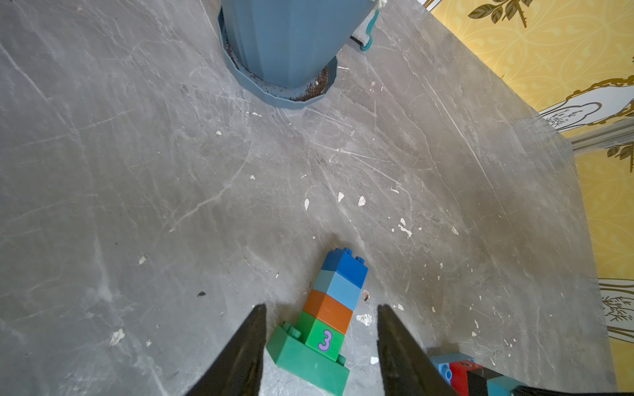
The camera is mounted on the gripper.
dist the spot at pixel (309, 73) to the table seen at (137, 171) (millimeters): 173
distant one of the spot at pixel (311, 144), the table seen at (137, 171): spot at pixel (311, 144)
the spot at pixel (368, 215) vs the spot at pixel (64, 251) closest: spot at pixel (64, 251)
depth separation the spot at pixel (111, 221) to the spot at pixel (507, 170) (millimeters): 274
